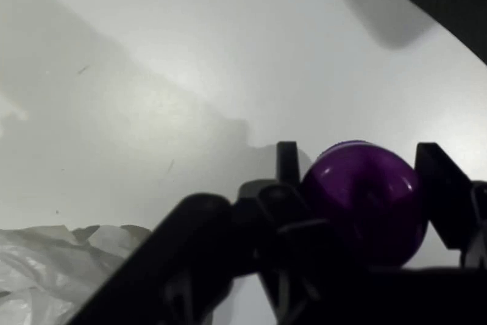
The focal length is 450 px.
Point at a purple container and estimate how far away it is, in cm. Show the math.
Position in the image: (361, 186)
Edge pixels: (324, 151), (419, 246)
Apparent size = sqrt((419 - 324)^2 + (246 - 151)^2) = 134 px
True size: about 4.4 cm
Depth = focal length * true size / apparent size = 450 * 4.4 / 134 = 14.8 cm
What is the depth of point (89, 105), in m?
0.323
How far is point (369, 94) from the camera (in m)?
0.309
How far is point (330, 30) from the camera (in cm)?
31.6
